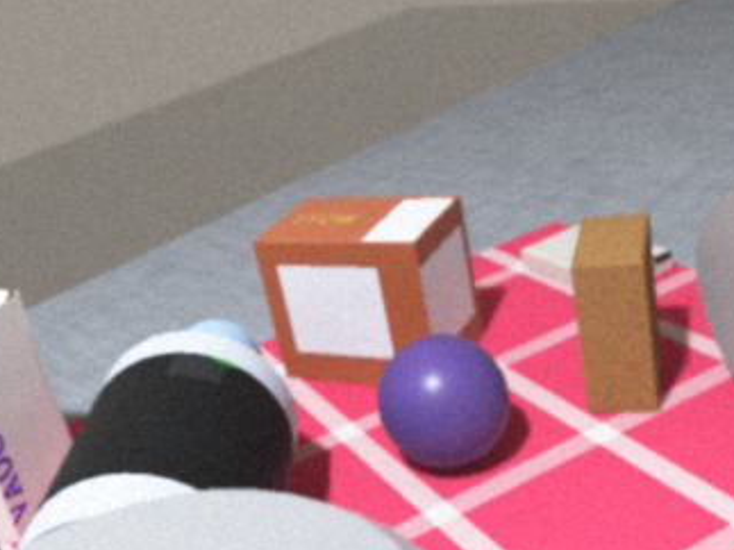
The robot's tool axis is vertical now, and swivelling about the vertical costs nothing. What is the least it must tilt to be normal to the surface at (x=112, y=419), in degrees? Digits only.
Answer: 14
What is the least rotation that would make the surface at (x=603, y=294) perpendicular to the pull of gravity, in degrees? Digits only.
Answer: 90
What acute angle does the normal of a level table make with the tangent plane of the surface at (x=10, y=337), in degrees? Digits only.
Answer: 0
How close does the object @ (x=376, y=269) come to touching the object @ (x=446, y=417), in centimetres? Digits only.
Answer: 1.8
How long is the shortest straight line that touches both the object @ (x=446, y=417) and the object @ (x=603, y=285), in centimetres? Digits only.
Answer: 2.5
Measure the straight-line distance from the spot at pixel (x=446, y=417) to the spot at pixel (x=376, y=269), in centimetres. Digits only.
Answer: 6.9
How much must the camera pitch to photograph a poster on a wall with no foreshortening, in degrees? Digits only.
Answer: 23
